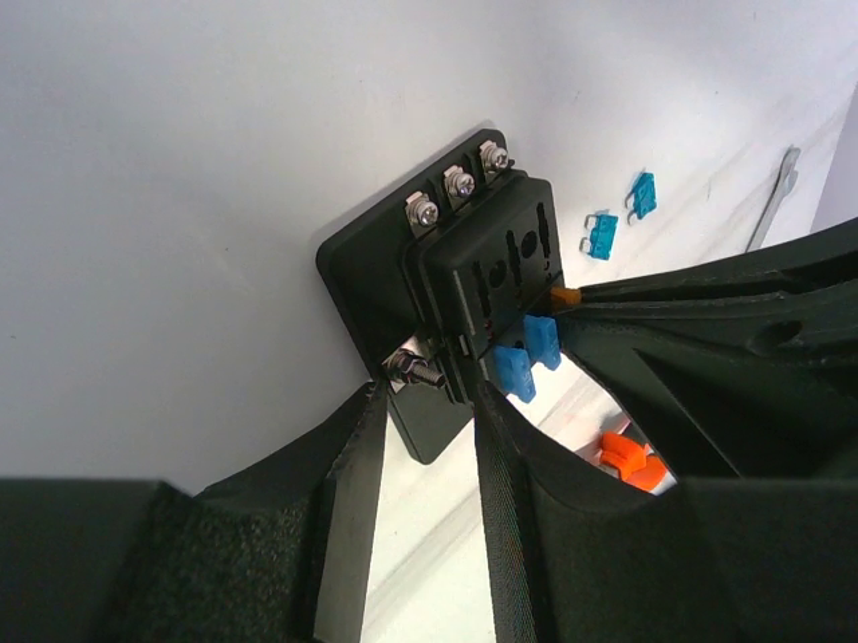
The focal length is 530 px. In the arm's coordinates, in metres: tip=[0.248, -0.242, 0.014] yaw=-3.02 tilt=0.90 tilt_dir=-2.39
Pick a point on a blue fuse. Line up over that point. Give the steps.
Blue fuse: pixel (540, 328)
Spot straight below the gripper: (406, 386)
Gap right in the image ~ 0.033 m
Gap up in the image ~ 0.015 m
Image right, in the arm's axes = (cos(yaw), sin(yaw)) = (cos(-3.02), sin(-3.02)) = (-0.993, -0.121)
Image up, in the arm's axes = (-sin(yaw), cos(yaw)) = (0.121, -0.993)
Move = gap right * image right + gap up * image up = 0.033 * (-0.993, -0.121) + 0.015 * (0.121, -0.993) = (-0.031, -0.019) m
Target = tip + move = (0.248, -0.242) + (-0.031, -0.019) = (0.217, -0.261) m
Distance to move = sqrt((-0.031)**2 + (-0.019)**2) = 0.036 m
Lined up before moving (within 0.02 m)? 0.036 >= 0.02, so no
